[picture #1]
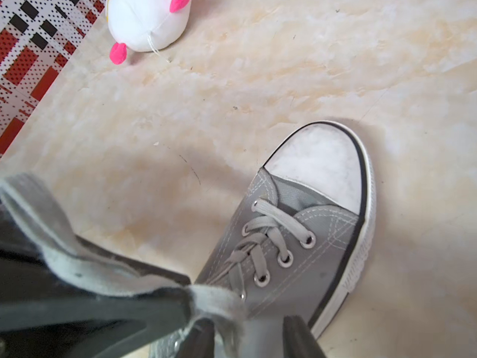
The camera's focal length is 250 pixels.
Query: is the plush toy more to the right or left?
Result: Left.
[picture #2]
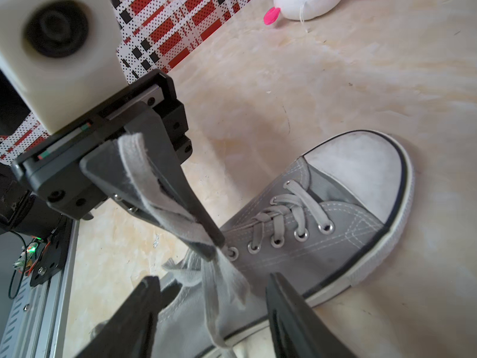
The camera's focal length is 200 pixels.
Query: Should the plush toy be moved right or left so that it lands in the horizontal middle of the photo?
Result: Left.
